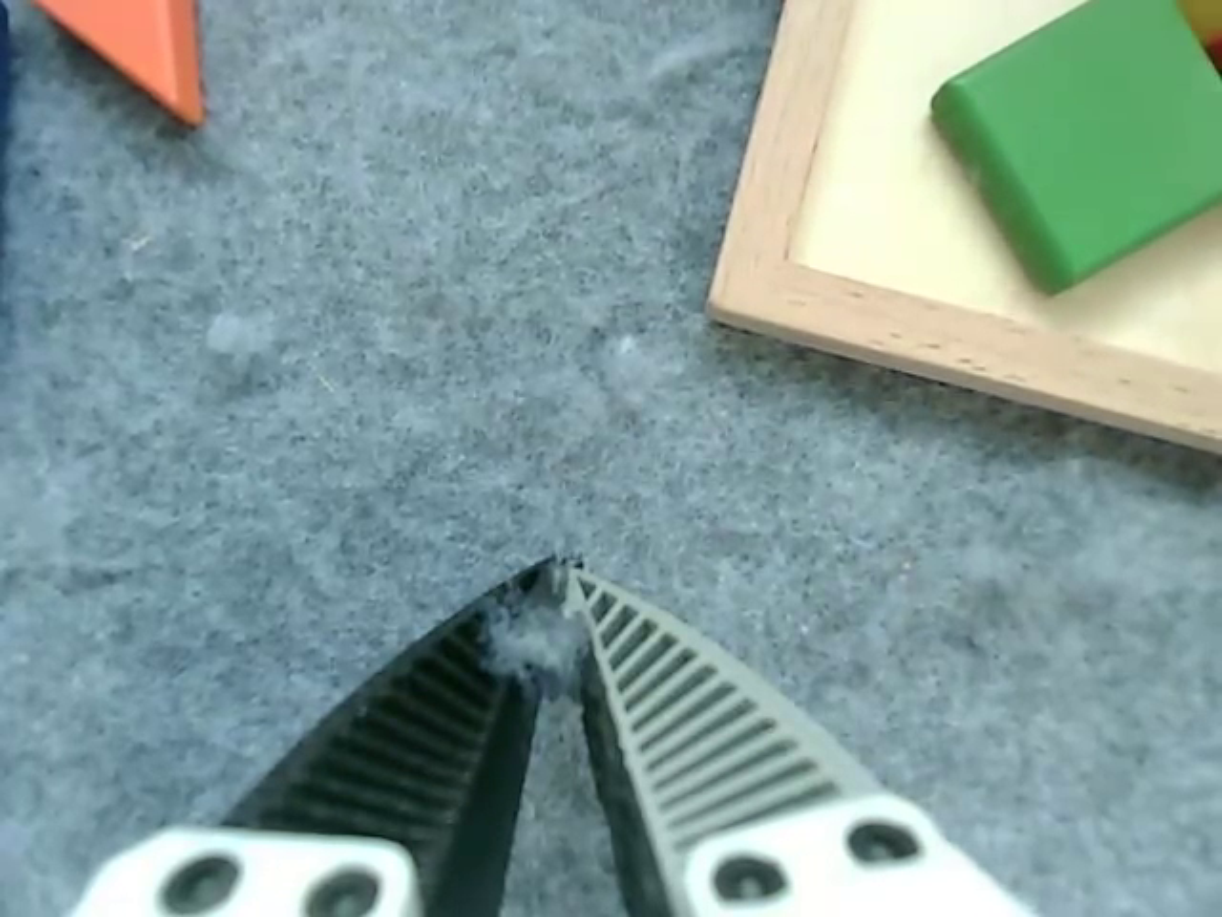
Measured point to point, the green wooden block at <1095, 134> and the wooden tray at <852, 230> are 1.4 inches apart.
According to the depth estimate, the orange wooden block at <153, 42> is 5.2 inches from the camera.
